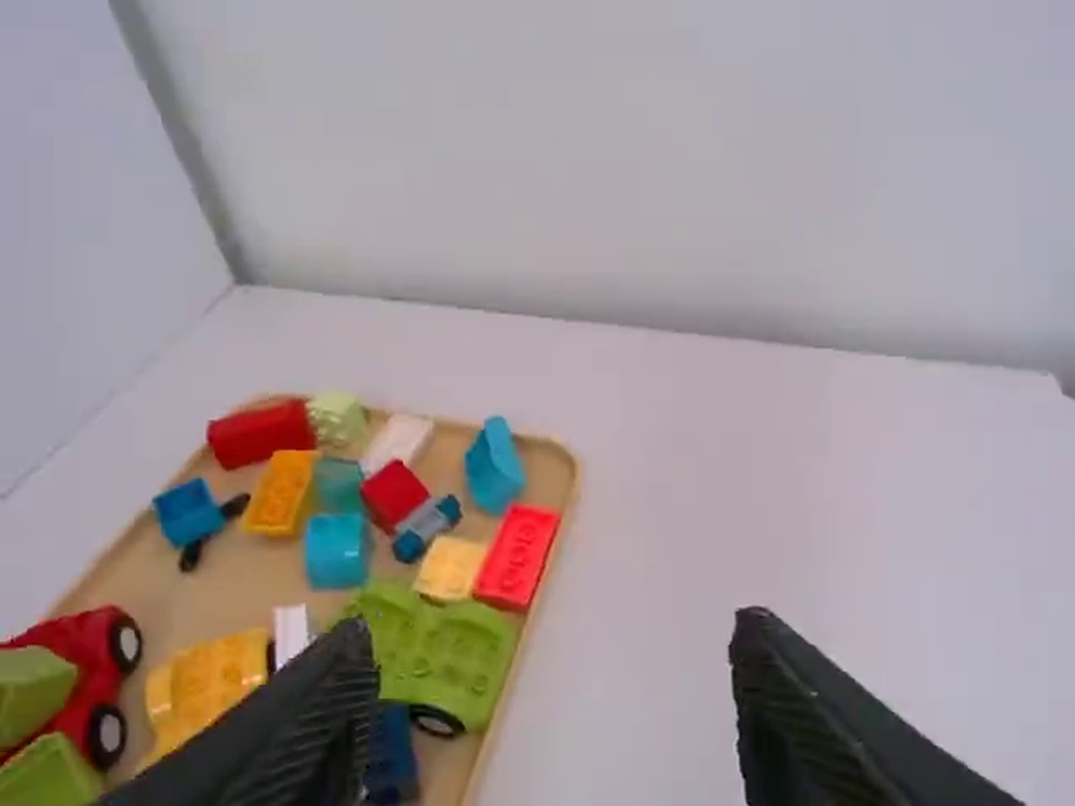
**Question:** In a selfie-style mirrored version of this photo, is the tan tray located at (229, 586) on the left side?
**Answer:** No

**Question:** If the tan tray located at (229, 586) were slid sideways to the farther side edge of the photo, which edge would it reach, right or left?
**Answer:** Right

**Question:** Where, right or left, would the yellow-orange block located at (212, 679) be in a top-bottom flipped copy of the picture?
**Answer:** Left

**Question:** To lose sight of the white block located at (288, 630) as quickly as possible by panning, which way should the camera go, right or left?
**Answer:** Right

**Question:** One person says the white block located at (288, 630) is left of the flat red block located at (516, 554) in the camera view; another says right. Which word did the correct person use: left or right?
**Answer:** Left

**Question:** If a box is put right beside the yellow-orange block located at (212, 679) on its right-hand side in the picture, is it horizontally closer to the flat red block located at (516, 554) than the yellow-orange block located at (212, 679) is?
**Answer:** Yes

